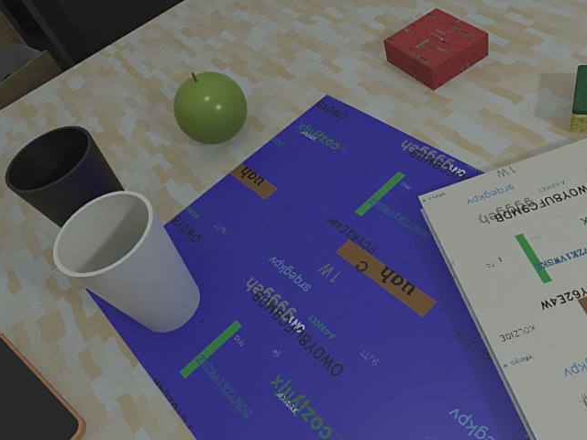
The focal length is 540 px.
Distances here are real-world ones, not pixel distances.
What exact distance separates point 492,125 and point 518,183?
9.2cm

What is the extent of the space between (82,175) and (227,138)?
0.16 metres

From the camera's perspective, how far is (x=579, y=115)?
0.43 m

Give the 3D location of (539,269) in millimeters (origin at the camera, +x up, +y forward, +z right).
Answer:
(-34, 356, 168)

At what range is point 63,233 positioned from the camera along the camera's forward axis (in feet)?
1.28

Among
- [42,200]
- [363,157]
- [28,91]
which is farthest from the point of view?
[28,91]

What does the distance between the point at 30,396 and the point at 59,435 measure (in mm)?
49

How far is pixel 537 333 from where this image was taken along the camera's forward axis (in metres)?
0.33

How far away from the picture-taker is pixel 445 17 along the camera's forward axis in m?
0.55

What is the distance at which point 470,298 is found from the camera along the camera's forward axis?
35.8cm

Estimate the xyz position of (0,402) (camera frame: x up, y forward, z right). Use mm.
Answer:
(-142, 434, -227)

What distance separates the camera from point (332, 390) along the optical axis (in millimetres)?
366

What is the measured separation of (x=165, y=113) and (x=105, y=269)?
1.054 ft

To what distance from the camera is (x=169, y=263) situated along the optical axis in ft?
1.30

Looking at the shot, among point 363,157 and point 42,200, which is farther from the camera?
point 363,157

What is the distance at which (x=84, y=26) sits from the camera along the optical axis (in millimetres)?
2398
